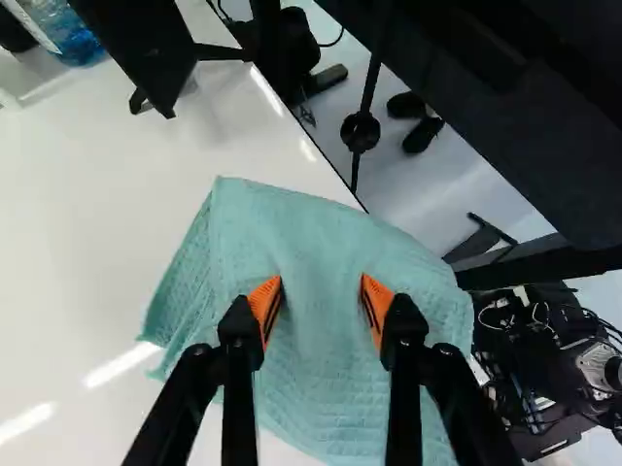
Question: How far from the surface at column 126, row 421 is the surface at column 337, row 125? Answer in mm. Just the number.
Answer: 1275

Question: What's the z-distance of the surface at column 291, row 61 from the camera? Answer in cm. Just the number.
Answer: 104.4

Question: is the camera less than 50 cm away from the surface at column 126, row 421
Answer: Yes.

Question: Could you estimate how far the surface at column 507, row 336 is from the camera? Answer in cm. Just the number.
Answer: 72.4

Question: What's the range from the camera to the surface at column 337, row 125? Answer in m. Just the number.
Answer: 1.189

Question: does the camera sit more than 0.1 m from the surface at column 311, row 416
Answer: Yes.

